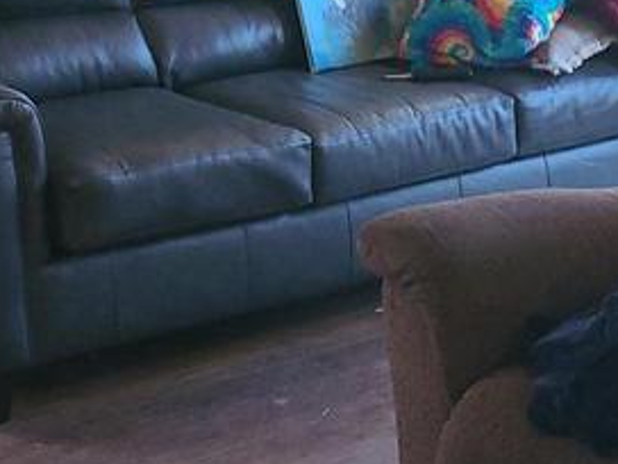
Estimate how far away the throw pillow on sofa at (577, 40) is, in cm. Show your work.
Opposite edges: (592, 20), (548, 79)
True span ≈ 15.7 cm
Apparent span = √((592 − 548)² + (79 − 20)²) = 74 px
Focal length ≈ 1790 px
Depth = focal length × true span / apparent span = 1790 × 15.7 / 74 = 379.8 cm
